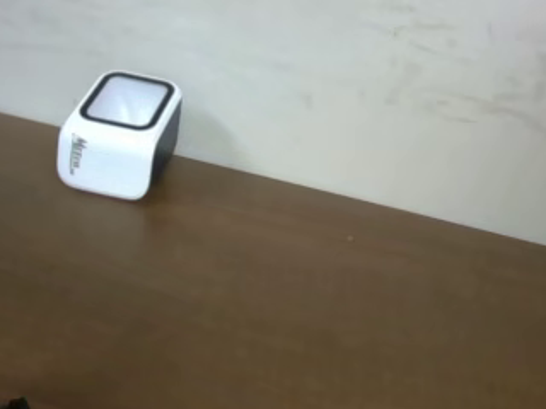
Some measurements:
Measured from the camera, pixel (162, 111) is 21.9 inches away.
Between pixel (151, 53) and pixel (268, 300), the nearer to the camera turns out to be pixel (268, 300).
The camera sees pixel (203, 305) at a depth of 16.1 inches.
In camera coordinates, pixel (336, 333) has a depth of 16.0 inches.
